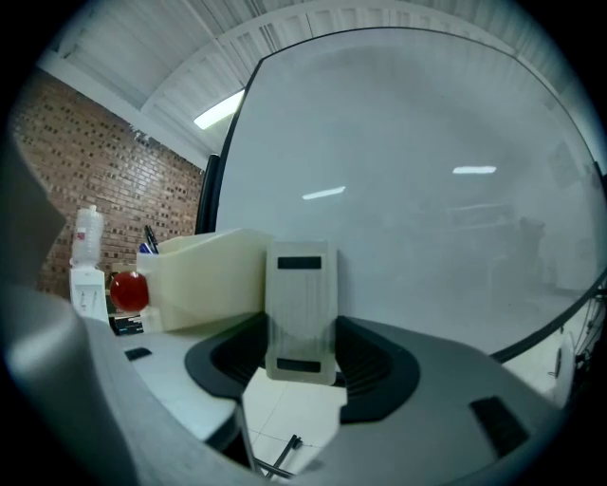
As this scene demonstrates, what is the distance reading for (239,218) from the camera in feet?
0.559

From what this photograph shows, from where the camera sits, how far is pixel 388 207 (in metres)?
0.107

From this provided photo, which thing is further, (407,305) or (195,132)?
(195,132)

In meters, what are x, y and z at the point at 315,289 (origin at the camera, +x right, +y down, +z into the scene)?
(0.009, 0.031, 0.086)

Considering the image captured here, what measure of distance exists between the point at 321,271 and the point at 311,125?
171mm

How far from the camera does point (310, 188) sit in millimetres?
137

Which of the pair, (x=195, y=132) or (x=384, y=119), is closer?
(x=384, y=119)

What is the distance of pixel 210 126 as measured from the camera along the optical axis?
162.3 cm

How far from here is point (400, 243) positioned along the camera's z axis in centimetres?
10.0

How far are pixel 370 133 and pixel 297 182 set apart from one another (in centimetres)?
9.4

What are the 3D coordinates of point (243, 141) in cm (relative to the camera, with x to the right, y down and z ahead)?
(-9.3, -15.8, 19.5)

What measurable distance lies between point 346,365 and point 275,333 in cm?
5.1

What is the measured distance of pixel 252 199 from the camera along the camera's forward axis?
0.166 meters

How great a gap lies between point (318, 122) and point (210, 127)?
2.597 meters

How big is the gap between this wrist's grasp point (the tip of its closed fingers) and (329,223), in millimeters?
77

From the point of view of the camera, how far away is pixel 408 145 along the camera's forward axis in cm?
10.2

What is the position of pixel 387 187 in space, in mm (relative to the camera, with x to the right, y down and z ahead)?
(75, -45, 109)

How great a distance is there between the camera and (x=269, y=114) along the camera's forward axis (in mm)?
182

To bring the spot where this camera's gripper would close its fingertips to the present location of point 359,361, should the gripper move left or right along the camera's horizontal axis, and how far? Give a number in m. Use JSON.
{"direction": "right", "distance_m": 0.038}

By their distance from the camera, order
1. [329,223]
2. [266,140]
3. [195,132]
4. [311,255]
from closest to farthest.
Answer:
[311,255], [329,223], [266,140], [195,132]

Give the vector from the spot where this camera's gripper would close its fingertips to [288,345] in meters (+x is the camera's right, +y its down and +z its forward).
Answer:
(-0.001, 0.019, -0.022)

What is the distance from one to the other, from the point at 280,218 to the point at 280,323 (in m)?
0.098

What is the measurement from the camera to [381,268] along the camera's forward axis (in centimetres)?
10.2

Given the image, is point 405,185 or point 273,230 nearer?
point 405,185

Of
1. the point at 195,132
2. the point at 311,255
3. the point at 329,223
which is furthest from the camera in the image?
the point at 195,132

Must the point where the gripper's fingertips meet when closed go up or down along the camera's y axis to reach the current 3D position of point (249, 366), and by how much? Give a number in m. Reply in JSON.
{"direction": "down", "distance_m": 0.022}

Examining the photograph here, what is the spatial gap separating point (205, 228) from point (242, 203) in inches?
3.07
